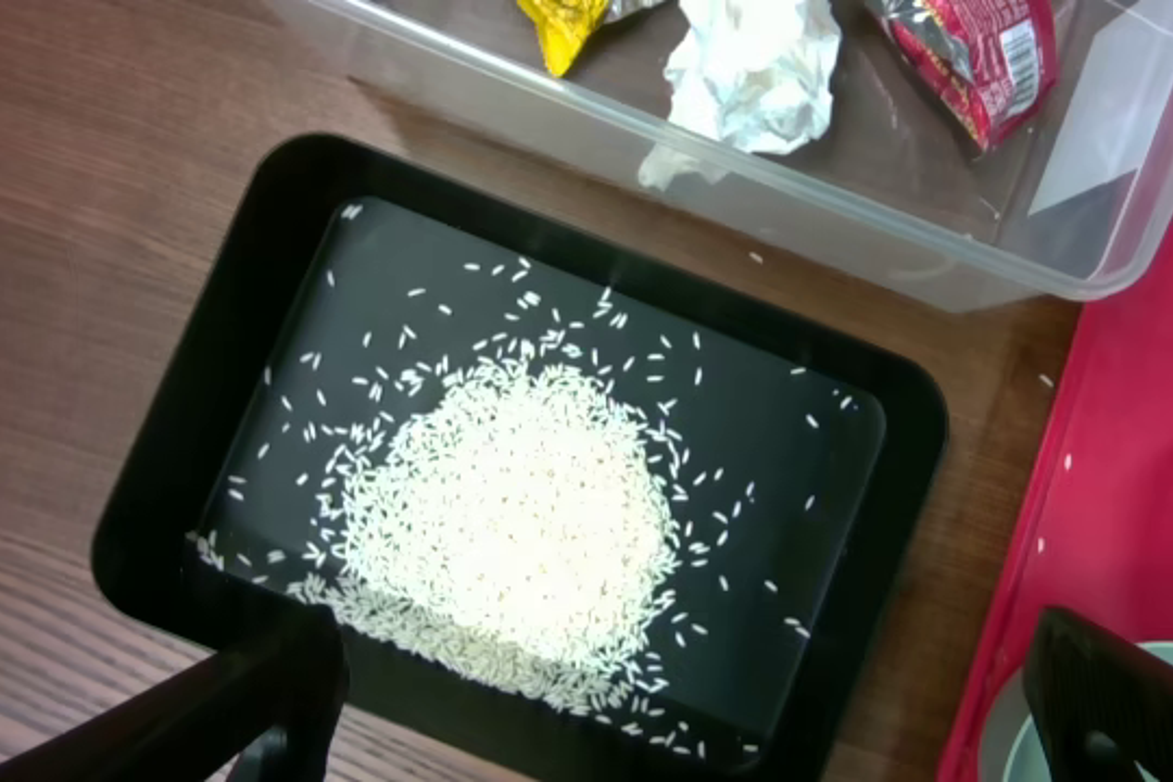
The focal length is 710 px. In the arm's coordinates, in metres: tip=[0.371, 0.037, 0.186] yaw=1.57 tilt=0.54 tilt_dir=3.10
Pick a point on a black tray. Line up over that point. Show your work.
Black tray: at (761, 696)
Where the gripper would land: (679, 517)
Gap right in the picture ≈ 0.033 m
Gap up in the picture ≈ -0.072 m
Picture right, in the arm's axes = (cos(yaw), sin(yaw)) = (cos(1.57), sin(1.57)) = (0.001, 1.000)
Picture up, in the arm's axes = (-sin(yaw), cos(yaw)) = (-1.000, 0.001)
Move = gap right * picture right + gap up * picture up = 0.033 * (0.001, 1.000) + (-0.072) * (-1.000, 0.001) = (0.072, 0.033) m
Goal = tip + move = (0.371, 0.037) + (0.072, 0.033) = (0.443, 0.070) m
Distance to move = sqrt(0.072^2 + 0.033^2) = 0.079 m
Lined up to begin with (within 0.02 m)? 0.079 >= 0.02, so no
